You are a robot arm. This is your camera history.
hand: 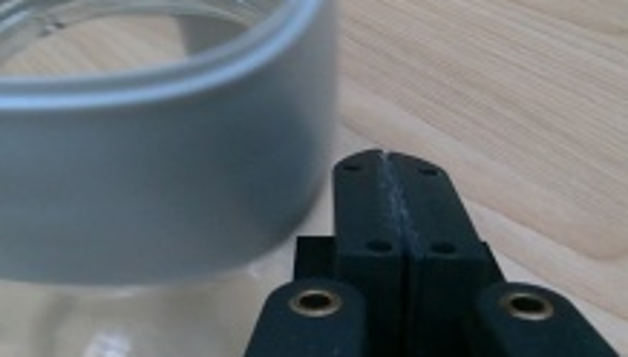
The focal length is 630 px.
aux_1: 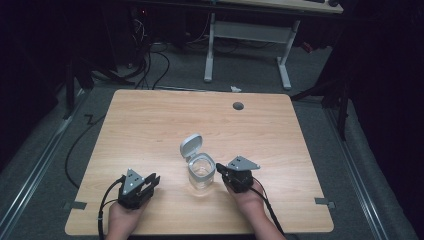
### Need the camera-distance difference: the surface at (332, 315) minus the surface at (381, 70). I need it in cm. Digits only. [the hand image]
-16.2

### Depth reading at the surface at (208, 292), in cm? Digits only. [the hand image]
17.3

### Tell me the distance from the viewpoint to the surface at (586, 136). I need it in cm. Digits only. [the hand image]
20.9

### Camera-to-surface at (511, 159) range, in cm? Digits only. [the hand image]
20.2

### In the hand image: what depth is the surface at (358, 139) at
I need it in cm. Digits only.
20.9

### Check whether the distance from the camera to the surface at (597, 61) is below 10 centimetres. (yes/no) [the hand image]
no

